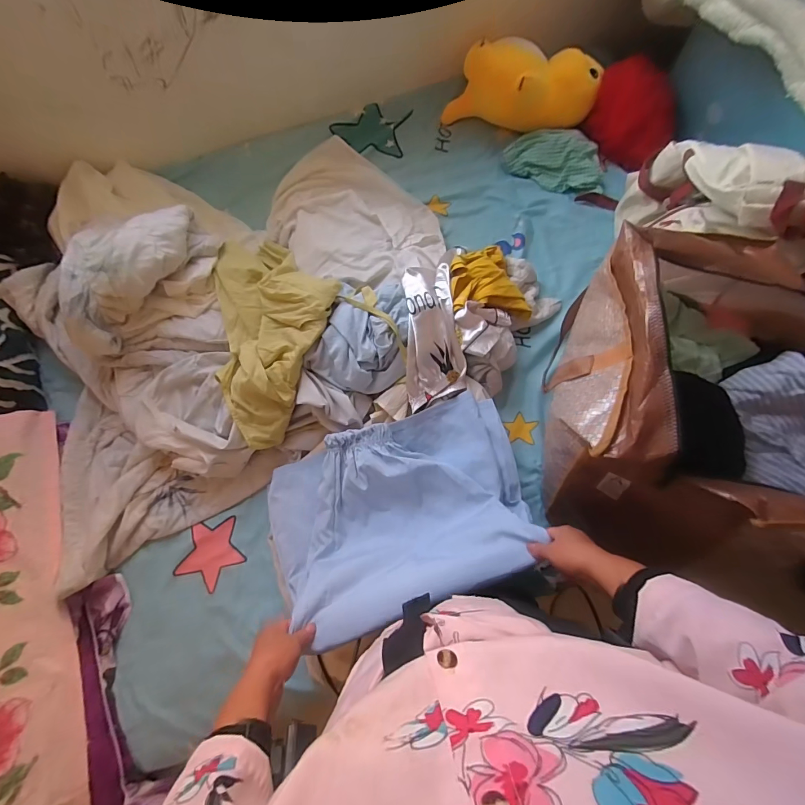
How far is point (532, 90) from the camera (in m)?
0.864
